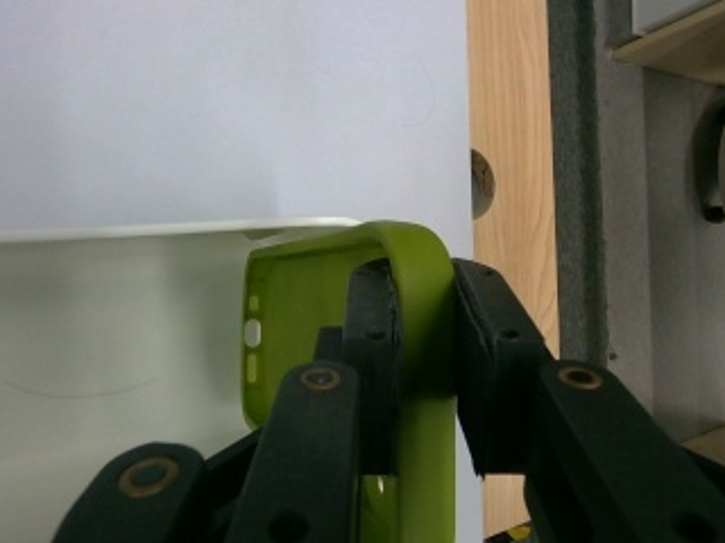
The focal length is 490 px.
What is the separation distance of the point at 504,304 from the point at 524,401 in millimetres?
17

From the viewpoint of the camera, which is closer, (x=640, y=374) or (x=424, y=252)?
(x=424, y=252)

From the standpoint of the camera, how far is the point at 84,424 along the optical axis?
211 millimetres

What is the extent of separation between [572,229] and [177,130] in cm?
123.1

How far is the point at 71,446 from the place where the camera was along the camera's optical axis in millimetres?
209

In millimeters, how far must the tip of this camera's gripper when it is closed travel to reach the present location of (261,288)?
136

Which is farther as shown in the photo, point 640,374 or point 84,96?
point 640,374

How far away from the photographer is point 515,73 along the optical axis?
0.355 m

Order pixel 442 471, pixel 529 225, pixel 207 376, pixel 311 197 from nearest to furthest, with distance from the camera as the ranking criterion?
pixel 442 471 < pixel 207 376 < pixel 311 197 < pixel 529 225

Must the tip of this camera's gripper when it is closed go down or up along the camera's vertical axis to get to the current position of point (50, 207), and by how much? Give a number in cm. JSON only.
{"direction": "up", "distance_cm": 3.3}

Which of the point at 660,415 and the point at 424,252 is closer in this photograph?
the point at 424,252

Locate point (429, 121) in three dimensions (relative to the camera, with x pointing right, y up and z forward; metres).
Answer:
(0.041, 0.091, 0.296)

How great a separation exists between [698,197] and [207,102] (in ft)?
5.775

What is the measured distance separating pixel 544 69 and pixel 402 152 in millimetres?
166

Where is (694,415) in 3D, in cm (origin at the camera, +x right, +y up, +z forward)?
(106.0, -45.9, 152.4)

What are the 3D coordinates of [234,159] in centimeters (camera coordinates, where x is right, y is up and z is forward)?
(-6.2, 5.5, 24.2)

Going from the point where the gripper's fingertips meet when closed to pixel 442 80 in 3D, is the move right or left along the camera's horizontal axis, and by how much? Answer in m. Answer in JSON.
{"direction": "right", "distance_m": 0.037}

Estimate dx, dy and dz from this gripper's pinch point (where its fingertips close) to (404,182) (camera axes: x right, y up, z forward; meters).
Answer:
(0.012, 0.059, 0.175)

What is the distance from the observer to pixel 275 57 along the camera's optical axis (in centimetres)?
25.2

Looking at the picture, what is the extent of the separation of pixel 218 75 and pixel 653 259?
152.1 cm

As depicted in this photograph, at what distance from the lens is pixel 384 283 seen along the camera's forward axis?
98 mm

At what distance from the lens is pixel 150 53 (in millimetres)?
225

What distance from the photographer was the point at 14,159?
7.94 inches

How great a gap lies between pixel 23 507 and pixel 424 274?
20.6 cm

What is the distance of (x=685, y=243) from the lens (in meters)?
1.510

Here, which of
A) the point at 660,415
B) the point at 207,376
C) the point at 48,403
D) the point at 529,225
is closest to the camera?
the point at 48,403

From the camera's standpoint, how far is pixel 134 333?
22.1 cm
